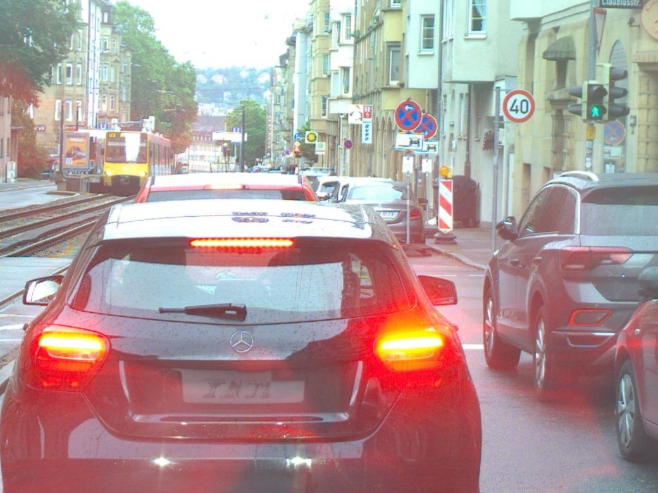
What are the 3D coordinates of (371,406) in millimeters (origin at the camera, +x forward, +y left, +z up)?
(7395, -146, -539)

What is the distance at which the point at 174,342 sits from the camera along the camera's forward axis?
760cm

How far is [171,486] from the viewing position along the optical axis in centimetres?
754

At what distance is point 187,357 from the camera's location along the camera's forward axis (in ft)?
24.9

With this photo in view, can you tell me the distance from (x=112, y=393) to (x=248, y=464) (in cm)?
54

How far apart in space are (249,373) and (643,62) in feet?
98.7

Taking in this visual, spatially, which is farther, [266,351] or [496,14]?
[496,14]

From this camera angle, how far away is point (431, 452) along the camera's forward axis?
25.0 ft

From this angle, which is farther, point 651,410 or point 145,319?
point 651,410

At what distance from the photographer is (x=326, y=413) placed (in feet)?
24.8

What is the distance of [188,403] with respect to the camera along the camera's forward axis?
7586mm

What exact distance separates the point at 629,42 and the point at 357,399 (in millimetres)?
31857

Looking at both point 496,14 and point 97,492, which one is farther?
point 496,14

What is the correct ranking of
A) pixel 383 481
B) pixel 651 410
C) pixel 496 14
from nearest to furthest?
1. pixel 383 481
2. pixel 651 410
3. pixel 496 14

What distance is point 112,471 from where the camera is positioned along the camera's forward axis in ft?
24.7

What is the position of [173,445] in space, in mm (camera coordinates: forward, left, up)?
(7530, 540, -687)

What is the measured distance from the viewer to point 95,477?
761 centimetres

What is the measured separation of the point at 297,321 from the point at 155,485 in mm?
754

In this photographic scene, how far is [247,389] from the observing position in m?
7.57

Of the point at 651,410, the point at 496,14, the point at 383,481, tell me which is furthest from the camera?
the point at 496,14

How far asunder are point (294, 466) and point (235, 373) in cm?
38

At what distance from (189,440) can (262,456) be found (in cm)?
26

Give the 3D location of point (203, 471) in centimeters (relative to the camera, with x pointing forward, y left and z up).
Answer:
(752, 44, -78)
